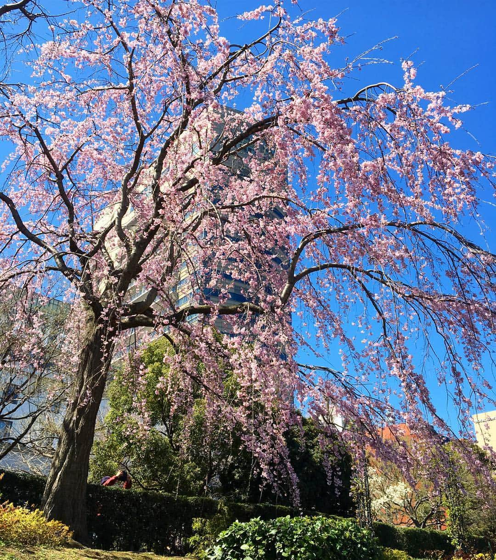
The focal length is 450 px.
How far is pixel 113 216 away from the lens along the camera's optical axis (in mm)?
8281

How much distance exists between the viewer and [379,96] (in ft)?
19.4

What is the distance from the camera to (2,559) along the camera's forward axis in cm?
406

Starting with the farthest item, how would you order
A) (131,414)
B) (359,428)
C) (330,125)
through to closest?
1. (131,414)
2. (359,428)
3. (330,125)

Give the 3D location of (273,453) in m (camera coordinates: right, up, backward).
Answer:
(0.42, -2.88, -7.40)

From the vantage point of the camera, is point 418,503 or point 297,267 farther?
point 418,503

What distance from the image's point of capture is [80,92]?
25.3 ft

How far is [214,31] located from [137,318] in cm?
466

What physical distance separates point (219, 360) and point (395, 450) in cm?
444

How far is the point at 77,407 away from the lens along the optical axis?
6453 millimetres

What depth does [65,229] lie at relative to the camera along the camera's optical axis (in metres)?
7.89

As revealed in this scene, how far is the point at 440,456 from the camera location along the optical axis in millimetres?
6363

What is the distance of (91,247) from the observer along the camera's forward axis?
8.83 m

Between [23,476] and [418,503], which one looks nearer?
[23,476]

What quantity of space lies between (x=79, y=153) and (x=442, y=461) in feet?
28.4

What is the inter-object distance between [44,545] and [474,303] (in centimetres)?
628

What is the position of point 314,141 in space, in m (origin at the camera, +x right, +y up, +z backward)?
(0.89, 1.85, -5.92)

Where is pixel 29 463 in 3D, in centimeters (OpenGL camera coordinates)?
(-627, -528, -1279)

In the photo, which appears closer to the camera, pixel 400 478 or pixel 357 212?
pixel 357 212

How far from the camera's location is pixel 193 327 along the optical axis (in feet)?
25.0

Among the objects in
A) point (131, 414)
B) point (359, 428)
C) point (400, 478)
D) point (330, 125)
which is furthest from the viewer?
point (400, 478)

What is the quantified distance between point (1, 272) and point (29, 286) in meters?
1.16

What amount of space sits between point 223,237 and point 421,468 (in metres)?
5.10
